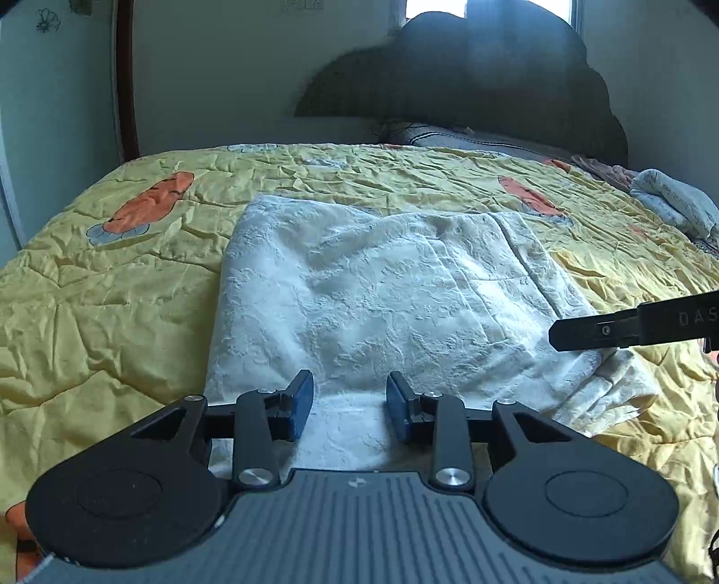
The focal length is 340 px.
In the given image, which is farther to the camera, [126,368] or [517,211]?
[517,211]

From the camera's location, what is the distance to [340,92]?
3.911 ft

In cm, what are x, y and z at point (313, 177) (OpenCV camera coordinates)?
(-6.0, -18.1, 46.4)

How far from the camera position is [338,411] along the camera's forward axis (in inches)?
5.38

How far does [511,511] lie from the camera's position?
4.8 centimetres

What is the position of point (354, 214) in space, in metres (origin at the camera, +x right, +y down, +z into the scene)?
(0.000, -0.072, 0.268)

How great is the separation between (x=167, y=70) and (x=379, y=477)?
61.79 inches

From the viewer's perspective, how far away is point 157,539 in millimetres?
38

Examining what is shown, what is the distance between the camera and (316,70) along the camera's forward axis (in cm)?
112.9

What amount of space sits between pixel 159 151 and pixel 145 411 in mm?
1481

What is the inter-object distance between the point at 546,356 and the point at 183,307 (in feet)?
0.798

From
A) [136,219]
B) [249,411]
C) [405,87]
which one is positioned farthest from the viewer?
[405,87]

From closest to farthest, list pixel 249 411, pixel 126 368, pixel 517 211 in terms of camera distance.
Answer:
pixel 249 411, pixel 126 368, pixel 517 211

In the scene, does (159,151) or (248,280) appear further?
(159,151)

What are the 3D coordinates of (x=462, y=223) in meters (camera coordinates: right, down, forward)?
(0.095, -0.070, 0.281)

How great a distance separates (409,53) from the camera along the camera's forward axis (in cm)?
111.7

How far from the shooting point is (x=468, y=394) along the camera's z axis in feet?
0.520

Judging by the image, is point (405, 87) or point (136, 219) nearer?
point (136, 219)

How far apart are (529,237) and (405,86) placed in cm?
127.1

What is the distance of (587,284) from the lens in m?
0.296

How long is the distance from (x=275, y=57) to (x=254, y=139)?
1.231ft

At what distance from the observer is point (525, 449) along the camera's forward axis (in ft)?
0.216

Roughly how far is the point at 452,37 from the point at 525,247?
4.586 ft
